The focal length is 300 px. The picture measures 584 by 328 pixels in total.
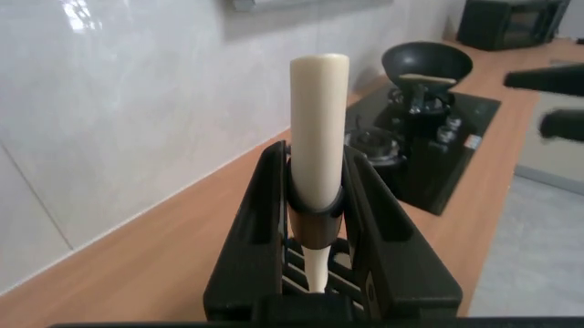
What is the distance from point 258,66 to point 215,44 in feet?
0.482

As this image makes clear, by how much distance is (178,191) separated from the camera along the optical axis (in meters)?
0.721

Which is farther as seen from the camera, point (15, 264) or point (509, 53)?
point (509, 53)

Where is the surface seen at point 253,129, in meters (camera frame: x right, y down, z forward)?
(-0.113, -0.106, 0.870)

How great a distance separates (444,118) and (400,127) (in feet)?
0.486

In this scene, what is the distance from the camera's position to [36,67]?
436mm

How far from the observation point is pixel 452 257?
1.681 feet

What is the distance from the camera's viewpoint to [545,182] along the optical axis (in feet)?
5.520

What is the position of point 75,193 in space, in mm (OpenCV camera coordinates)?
(-400, 51, 543)

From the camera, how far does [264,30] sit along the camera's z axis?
0.759 m

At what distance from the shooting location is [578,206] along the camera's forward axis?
62.65 inches

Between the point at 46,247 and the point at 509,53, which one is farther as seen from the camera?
the point at 509,53

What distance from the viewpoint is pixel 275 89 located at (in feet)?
2.860

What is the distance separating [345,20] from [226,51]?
475mm

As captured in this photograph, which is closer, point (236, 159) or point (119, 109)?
point (119, 109)

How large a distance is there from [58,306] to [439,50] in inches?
48.46

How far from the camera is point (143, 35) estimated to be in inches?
21.26
